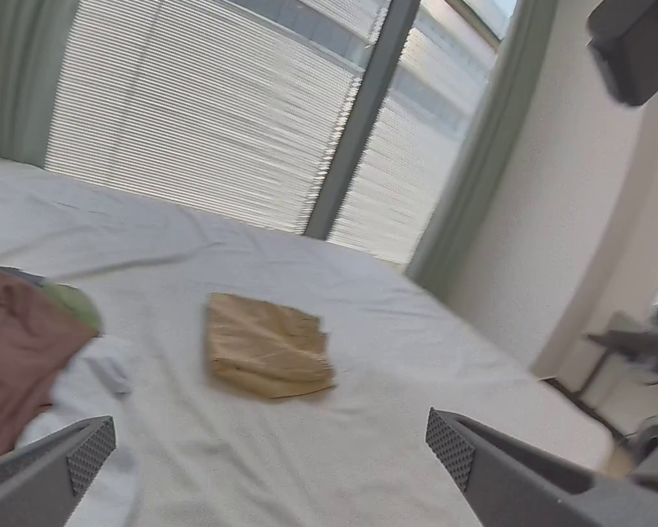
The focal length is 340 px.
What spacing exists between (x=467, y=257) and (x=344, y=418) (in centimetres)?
197.9

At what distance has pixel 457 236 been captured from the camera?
2.20m

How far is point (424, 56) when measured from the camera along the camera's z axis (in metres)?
1.71

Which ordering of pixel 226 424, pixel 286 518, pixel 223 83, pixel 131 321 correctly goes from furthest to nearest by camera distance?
pixel 223 83, pixel 131 321, pixel 226 424, pixel 286 518

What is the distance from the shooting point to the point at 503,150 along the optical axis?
2.10 meters

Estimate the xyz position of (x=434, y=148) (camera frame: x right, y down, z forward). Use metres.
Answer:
(0.655, -0.687, 1.985)

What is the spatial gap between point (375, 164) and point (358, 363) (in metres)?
1.33

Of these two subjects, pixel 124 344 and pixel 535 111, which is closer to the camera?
pixel 124 344

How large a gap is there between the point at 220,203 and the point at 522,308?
1850mm

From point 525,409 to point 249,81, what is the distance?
5.259 ft

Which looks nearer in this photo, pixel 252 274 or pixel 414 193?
pixel 252 274

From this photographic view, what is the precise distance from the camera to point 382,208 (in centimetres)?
197.3

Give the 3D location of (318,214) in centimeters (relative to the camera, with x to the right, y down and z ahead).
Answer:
(-5.4, -26.4, 180.2)

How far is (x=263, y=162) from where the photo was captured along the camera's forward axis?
155.9cm

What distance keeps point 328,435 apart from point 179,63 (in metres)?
1.44

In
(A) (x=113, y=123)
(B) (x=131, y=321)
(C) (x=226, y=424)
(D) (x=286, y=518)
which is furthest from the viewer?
(A) (x=113, y=123)

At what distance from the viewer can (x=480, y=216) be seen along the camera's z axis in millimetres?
2221

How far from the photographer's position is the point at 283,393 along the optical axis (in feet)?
1.74

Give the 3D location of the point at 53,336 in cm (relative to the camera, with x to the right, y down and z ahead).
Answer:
(-35.7, 10.2, 34.4)

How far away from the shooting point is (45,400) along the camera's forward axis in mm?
271

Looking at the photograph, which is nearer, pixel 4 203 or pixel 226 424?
pixel 226 424

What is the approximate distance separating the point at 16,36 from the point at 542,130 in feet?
9.16

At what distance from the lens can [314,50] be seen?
1.45 meters
